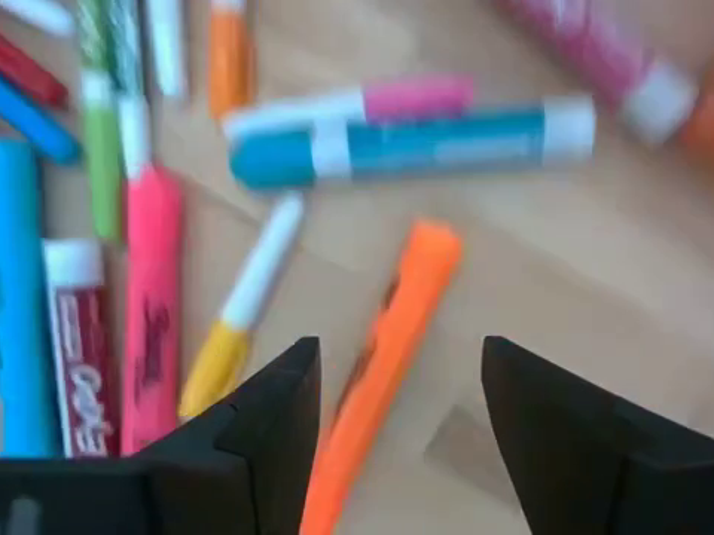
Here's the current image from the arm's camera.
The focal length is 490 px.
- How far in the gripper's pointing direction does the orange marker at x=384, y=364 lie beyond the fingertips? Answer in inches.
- About 2 inches, forward only.
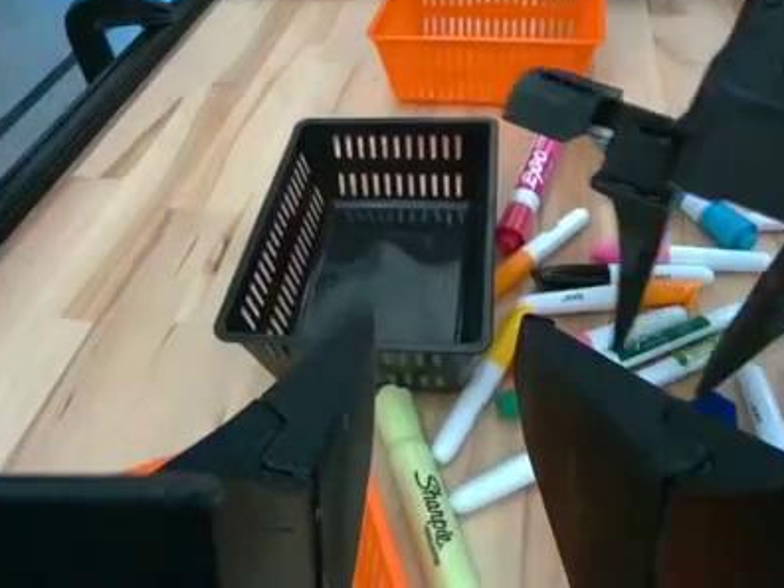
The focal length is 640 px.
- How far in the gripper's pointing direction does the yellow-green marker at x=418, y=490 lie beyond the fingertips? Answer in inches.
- About 4 inches, forward only.
